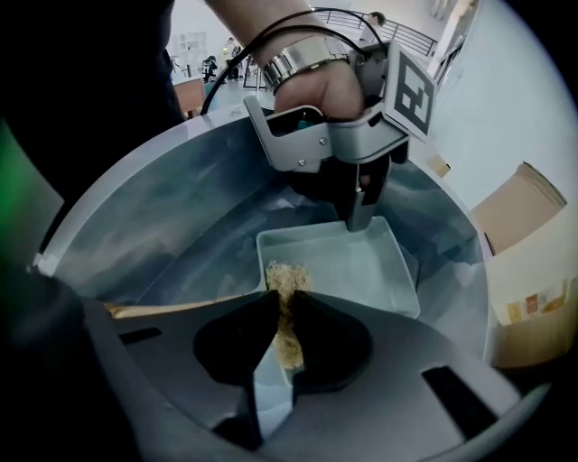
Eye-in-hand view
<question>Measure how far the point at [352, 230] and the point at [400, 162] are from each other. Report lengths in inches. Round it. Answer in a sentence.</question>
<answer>Going straight from the point at [352, 230] to the point at [400, 162] covers 4 in.</answer>
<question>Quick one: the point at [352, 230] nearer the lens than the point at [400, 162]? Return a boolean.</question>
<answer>False</answer>
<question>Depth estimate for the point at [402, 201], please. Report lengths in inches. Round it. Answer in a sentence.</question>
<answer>From the lens, the point at [402, 201] is about 7 in away.</answer>
